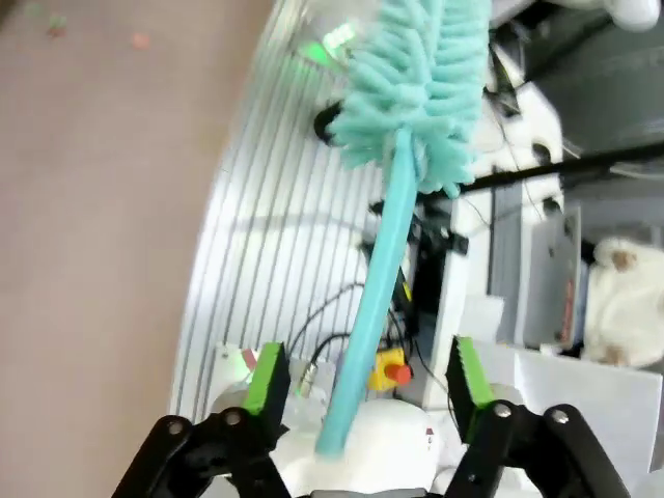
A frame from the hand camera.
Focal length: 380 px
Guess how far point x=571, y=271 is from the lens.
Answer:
77.7 centimeters or so.
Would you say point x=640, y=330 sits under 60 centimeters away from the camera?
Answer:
no
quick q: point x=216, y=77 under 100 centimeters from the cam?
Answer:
yes
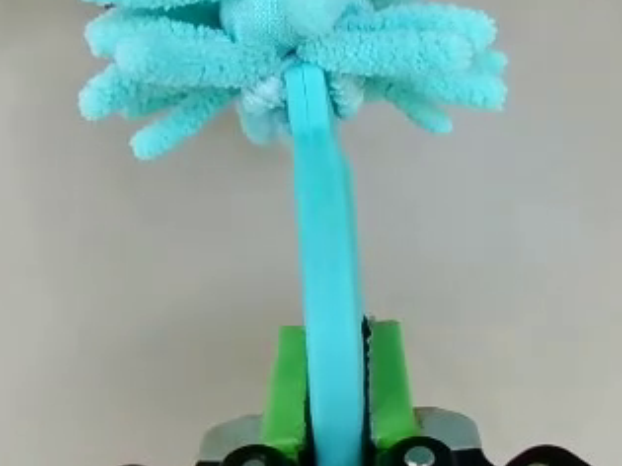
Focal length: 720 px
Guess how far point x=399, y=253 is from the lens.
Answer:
34.2 centimeters or so.
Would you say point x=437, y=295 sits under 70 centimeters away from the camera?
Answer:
yes
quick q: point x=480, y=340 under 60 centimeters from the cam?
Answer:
yes
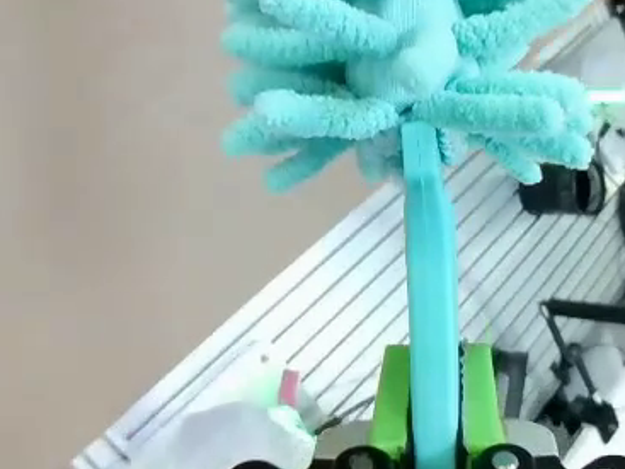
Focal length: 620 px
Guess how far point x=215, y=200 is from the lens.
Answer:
47.9 centimeters or so.
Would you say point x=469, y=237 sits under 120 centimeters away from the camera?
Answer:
yes
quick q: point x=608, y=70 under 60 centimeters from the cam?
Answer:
no
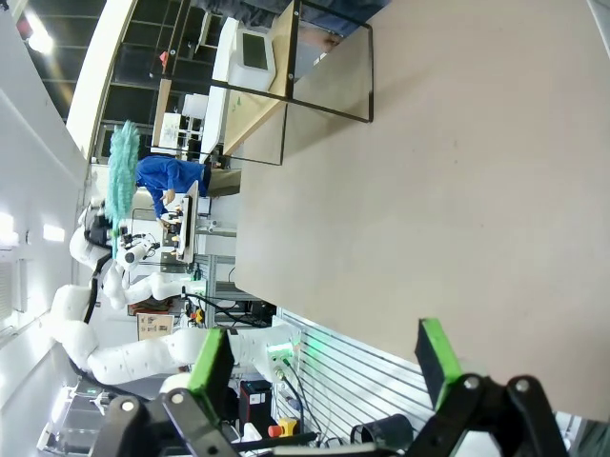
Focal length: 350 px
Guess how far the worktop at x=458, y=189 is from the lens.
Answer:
38.3 centimeters or so.
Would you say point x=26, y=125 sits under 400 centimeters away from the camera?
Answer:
yes
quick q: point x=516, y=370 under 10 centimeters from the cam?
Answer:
no
